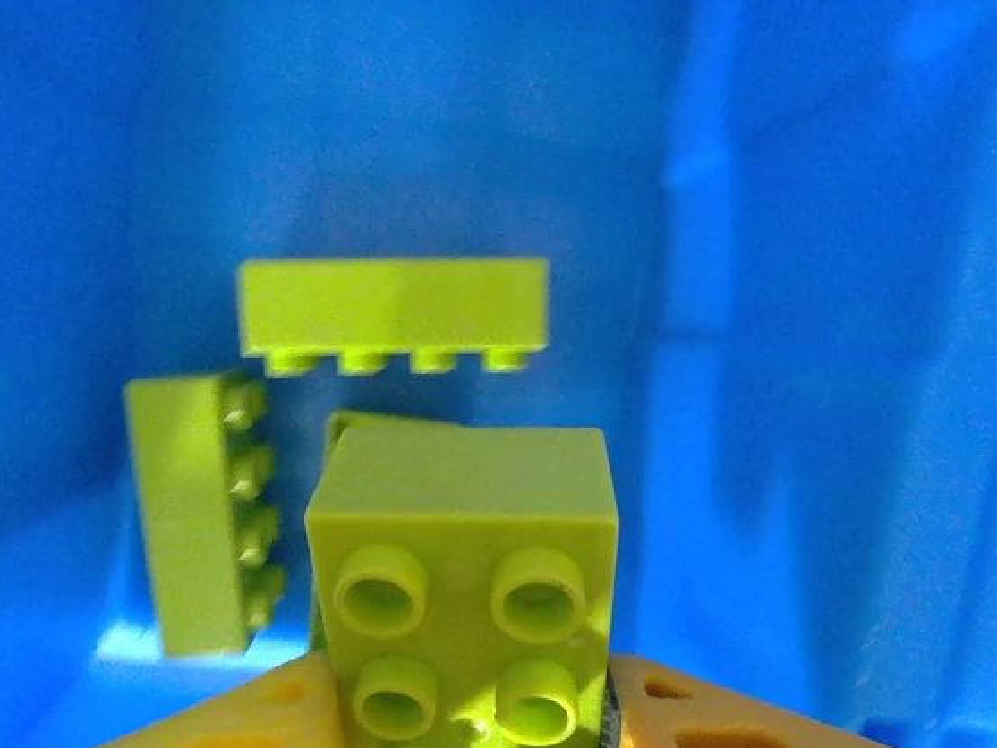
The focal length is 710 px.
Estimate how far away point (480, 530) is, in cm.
7.0
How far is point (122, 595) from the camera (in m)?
0.183
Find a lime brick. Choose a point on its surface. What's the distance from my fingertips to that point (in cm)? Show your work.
Where the fingertips would meet: pixel (477, 697), depth ≈ 9.3 cm
Lime brick: pixel (464, 544), depth ≈ 7.0 cm
Ahead = object depth - fingertip depth = 7.0 - 9.3 = -2.3 cm
Right of the fingertips ≈ -0.2 cm
Down from the fingertips ≈ -2.4 cm
Straight-line distance = √(ahead² + right² + down²) = √((-2.3)² + (-0.2)² + (-2.4)²) = 3.3 cm
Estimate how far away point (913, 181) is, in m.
0.098
